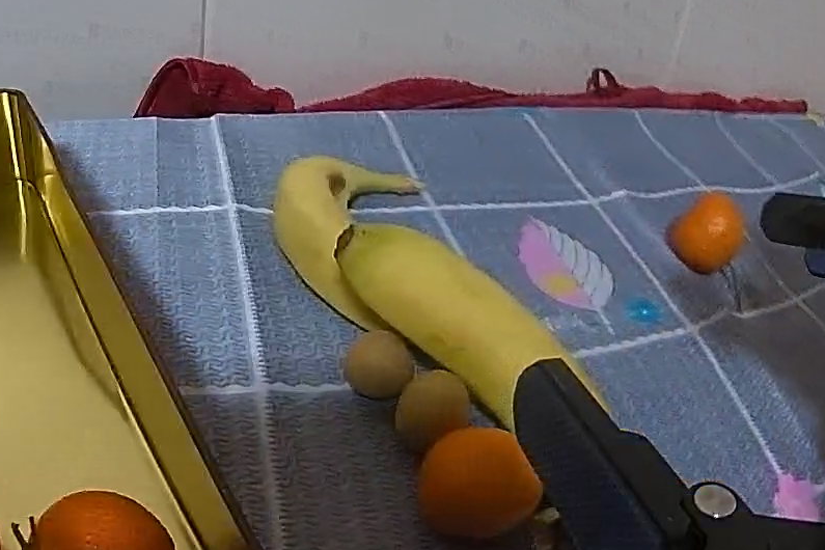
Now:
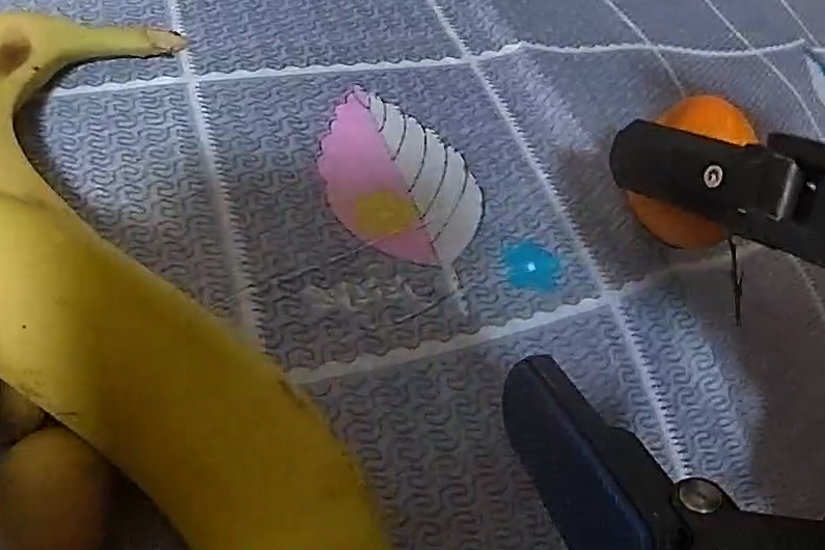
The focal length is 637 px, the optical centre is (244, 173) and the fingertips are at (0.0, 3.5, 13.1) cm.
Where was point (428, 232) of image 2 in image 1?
[586, 293]
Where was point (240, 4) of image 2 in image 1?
[449, 164]
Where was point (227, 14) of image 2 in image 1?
[443, 169]
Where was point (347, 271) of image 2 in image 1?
[547, 311]
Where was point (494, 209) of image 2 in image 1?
[620, 282]
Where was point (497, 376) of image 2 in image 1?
[636, 363]
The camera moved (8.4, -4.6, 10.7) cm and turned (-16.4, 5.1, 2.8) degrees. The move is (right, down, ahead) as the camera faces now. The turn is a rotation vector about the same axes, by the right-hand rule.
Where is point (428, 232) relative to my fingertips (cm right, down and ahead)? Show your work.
Same point in image 1: (586, 293)
Lens distortion: too large to triangulate
Depth ≈ 17.2 cm
Right of the camera ≈ 5.1 cm
Down from the camera ≈ 1.7 cm
Offset = (right, down, depth) - fingertips = (5.1, 1.7, 17.2) - (0.0, 3.5, 13.1) = (5.1, -1.8, 4.1) cm
Between the fingers? no
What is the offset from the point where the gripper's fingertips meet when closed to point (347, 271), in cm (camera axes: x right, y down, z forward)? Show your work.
Same point in image 1: (547, 311)
Lens distortion: too large to triangulate
Depth ≈ 16.4 cm
Right of the camera = (x - centre x) × depth / focal length = (347 - 244) × 16.4 / 637 = 2.7 cm
Down from the camera = (y - centre y) × depth / focal length = (271 - 173) × 16.4 / 637 = 2.5 cm
Offset = (right, down, depth) - fingertips = (2.7, 2.5, 16.4) - (0.0, 3.5, 13.1) = (2.7, -1.0, 3.3) cm
Between the fingers? no
